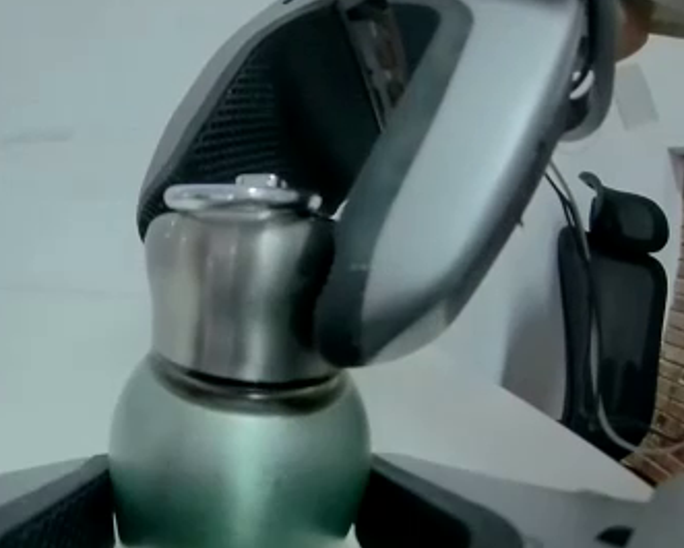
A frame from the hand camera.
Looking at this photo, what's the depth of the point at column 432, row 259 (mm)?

Depth: 52 mm.

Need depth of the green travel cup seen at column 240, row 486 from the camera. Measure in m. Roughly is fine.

Maybe 0.06 m.

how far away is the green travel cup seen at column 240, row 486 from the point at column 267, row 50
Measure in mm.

About 136 mm apart.

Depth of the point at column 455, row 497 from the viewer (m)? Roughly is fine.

0.07 m from the camera.

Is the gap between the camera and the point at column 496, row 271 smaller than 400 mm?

Nope.

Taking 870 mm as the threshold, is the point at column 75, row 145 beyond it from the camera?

Nope.

